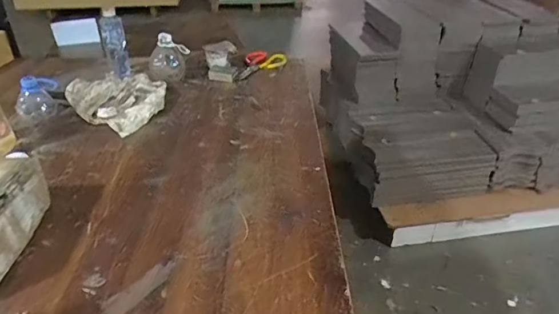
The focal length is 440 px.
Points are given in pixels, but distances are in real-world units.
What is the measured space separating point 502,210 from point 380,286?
0.54m

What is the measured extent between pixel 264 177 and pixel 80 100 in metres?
0.50

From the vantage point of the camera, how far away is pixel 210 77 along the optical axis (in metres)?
1.19

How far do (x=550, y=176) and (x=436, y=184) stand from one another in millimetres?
424

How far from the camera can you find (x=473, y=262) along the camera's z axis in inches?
63.87

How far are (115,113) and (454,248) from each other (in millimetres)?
1320

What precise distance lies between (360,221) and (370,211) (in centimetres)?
5.8

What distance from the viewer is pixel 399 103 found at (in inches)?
77.61

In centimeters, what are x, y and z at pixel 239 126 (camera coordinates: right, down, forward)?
(-8.9, -6.9, 98.9)

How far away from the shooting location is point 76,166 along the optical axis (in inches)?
32.86

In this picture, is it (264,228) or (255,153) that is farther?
(255,153)

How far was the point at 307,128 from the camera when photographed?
96.3 centimetres

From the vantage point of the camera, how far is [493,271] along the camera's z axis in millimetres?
1582

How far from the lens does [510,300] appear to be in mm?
1503

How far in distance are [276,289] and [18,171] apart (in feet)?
1.39

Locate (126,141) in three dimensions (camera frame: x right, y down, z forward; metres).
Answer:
(-0.319, -0.031, 0.917)

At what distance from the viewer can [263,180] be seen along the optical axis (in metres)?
0.82

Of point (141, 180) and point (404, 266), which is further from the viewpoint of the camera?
point (404, 266)

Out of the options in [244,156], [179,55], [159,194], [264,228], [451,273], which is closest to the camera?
[264,228]

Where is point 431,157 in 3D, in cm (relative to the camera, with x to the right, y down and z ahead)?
(56.2, 0.3, 163.4)

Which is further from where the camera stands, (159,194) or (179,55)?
(179,55)

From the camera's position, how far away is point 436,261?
1.65m

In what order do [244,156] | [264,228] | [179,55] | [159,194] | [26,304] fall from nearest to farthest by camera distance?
[26,304], [264,228], [159,194], [244,156], [179,55]
